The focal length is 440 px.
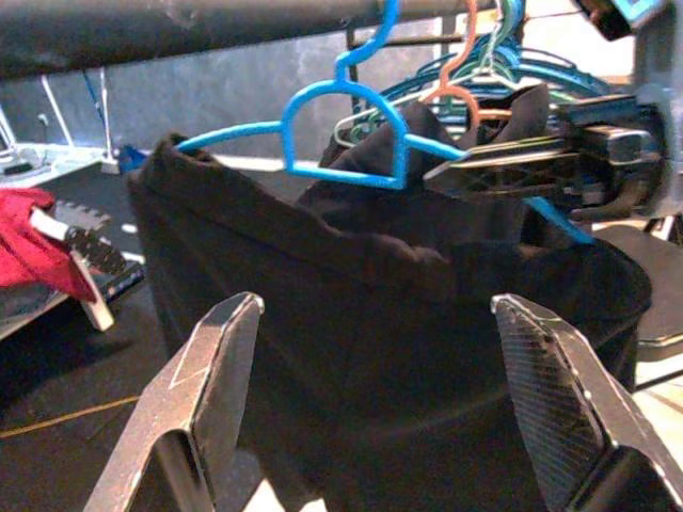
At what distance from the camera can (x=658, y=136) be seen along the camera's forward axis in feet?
0.602

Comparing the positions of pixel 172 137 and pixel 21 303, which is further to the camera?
pixel 21 303

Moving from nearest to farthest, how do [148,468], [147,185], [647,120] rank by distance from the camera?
[148,468] → [647,120] → [147,185]

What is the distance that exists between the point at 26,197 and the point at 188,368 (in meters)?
1.329

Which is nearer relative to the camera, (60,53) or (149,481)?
(149,481)

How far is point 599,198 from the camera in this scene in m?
0.199

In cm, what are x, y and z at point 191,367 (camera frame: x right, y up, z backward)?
(-2.7, -2.0, -7.7)

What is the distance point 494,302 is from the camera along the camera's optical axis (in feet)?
0.370

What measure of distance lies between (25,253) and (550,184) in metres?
1.191

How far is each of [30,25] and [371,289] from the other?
0.646 feet

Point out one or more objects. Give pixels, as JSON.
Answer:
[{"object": "garment", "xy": [375, 320]}]

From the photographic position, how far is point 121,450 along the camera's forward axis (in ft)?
0.211

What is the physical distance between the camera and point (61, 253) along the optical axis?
3.489 feet

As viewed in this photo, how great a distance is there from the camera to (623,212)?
0.654 ft

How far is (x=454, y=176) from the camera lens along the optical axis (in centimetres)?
21.4

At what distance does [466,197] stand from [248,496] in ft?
3.068

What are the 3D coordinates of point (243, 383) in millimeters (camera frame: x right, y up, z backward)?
(-21, -27, -92)

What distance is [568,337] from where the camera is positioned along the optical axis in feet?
0.269
